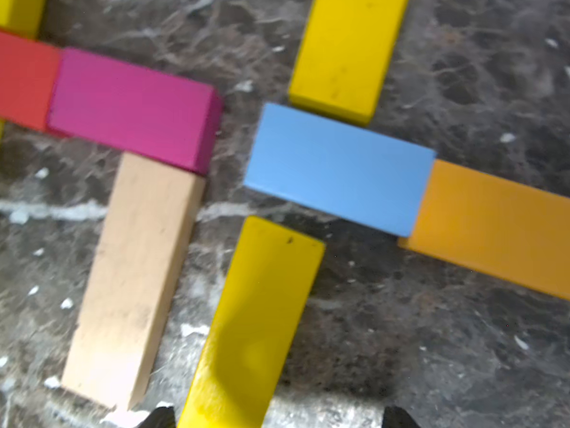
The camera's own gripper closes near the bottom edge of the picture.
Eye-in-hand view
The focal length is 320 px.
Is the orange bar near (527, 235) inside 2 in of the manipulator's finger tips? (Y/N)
N
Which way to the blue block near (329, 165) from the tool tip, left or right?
right
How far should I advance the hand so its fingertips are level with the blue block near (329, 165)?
about 4.7 cm
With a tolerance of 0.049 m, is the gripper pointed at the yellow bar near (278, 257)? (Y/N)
Y
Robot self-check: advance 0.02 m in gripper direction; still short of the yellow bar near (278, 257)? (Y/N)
Y
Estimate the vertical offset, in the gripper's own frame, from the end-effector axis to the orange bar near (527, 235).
up: 4.1 cm
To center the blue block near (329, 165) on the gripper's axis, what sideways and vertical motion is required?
right: 1.8 cm, up: 5.8 cm
